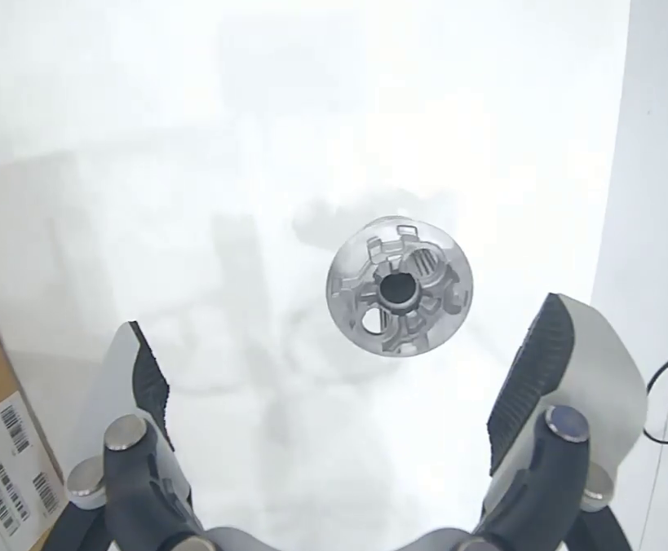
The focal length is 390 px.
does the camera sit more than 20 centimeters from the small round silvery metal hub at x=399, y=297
no
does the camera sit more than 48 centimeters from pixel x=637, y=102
yes
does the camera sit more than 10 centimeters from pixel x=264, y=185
yes
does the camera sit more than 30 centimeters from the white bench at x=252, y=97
no
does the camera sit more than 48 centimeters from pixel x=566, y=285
no
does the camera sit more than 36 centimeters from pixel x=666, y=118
yes
